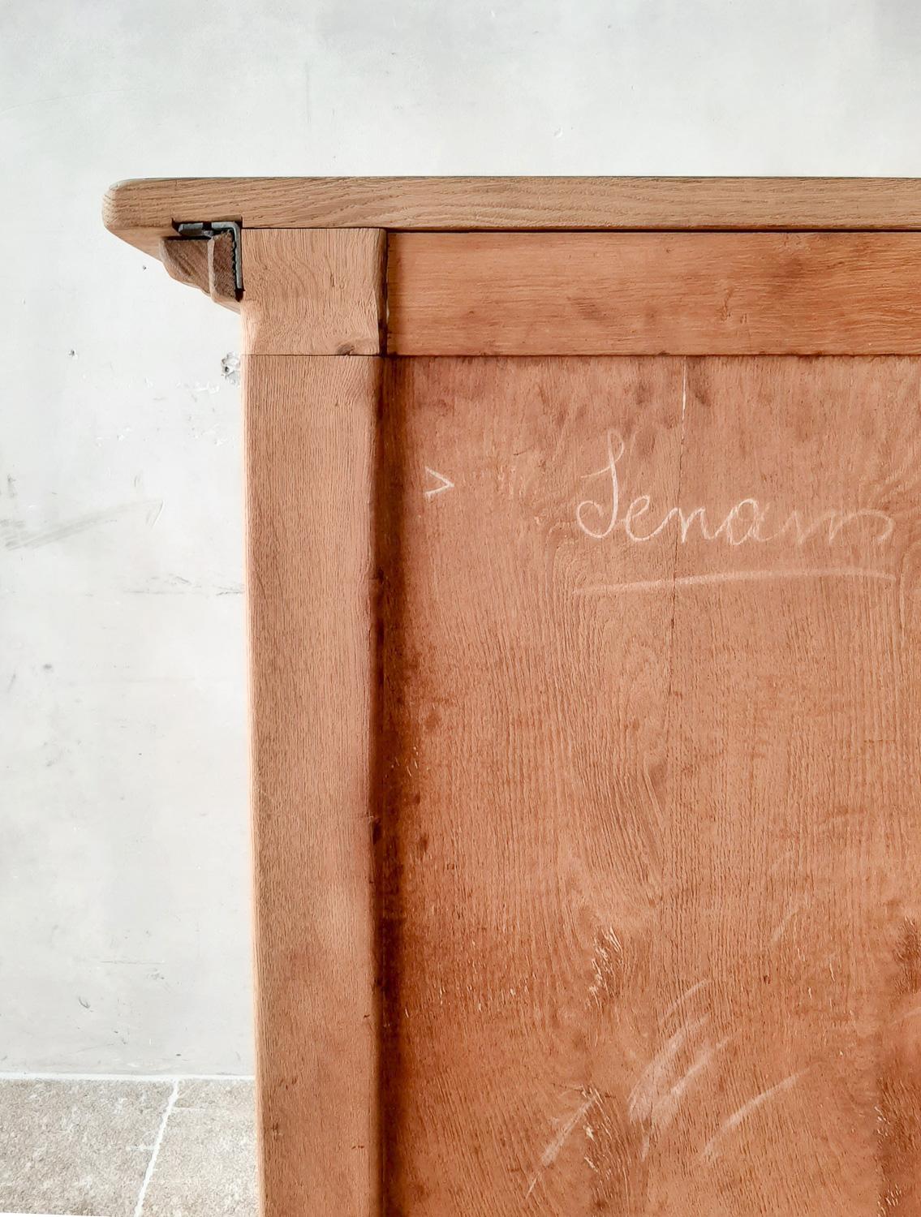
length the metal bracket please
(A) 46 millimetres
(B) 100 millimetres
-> (A)
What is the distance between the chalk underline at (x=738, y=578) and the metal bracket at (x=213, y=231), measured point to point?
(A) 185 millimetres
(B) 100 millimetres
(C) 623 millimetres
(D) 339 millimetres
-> (D)
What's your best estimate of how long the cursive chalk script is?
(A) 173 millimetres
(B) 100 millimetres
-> (A)
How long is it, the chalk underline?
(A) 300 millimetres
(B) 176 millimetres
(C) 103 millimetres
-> (B)
